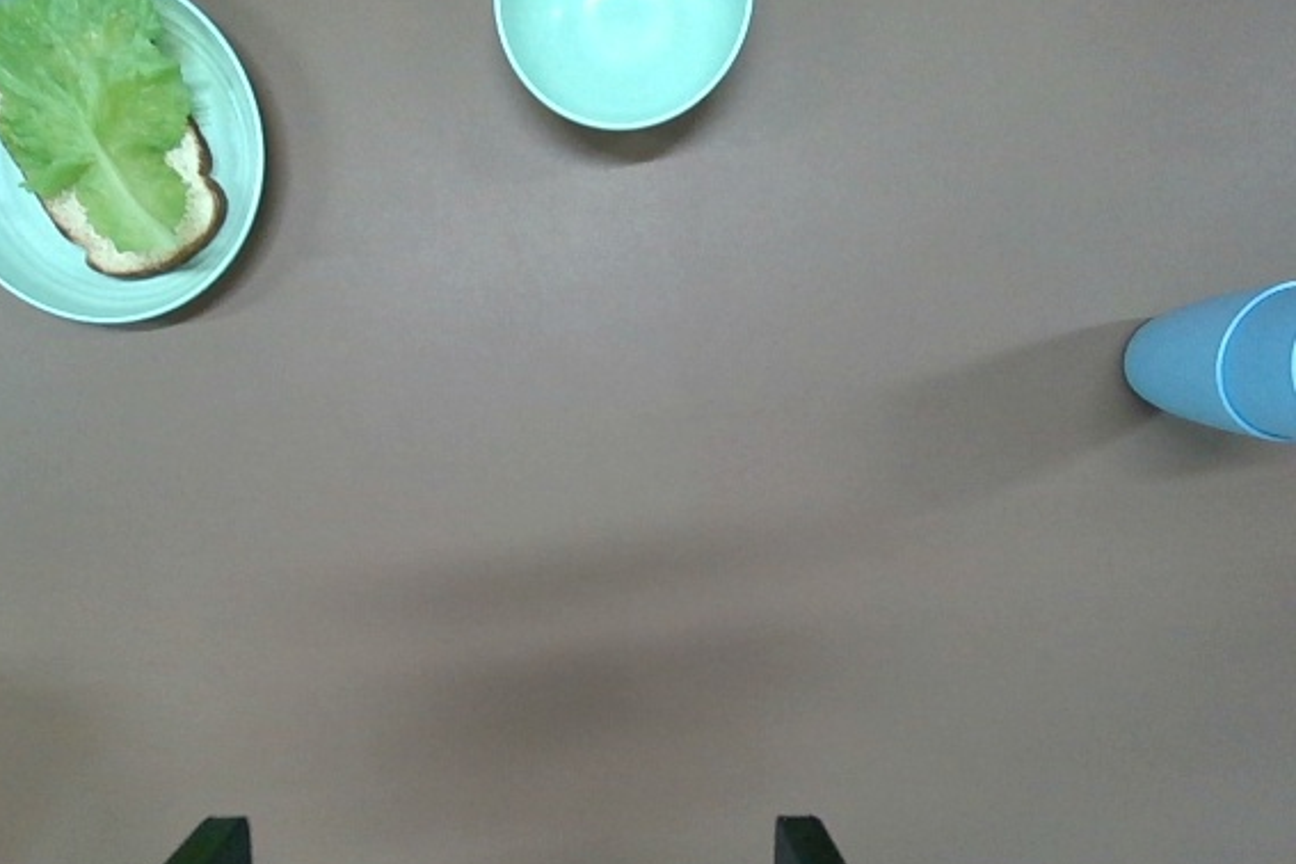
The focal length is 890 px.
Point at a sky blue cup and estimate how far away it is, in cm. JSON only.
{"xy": [1212, 360], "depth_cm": 42.8}
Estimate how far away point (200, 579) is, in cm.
57.4
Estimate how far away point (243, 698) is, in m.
0.59
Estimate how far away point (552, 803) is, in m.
0.59
